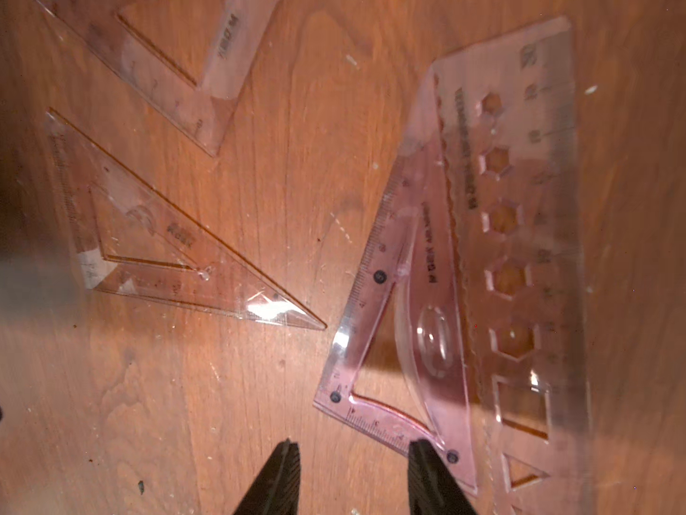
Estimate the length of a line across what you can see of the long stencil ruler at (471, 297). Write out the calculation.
Physical size: about 7.0 cm
Edge pixels: (347, 303), (581, 292)
Apparent size = sqrt((581 - 347)^2 + (303 - 292)^2) = 234 px
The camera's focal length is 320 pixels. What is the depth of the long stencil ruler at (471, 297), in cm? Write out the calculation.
Distance = focal length * physical size / apparent size = 320 * 7.0 / 234 = 9.6 cm
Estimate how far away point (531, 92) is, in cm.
8.1
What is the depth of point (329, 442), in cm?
13.2
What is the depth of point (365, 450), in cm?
12.7
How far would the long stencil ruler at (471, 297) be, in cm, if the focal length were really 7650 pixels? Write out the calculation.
Distance = focal length * physical size / apparent size = 7650 * 7.0 / 234 = 228.8 cm
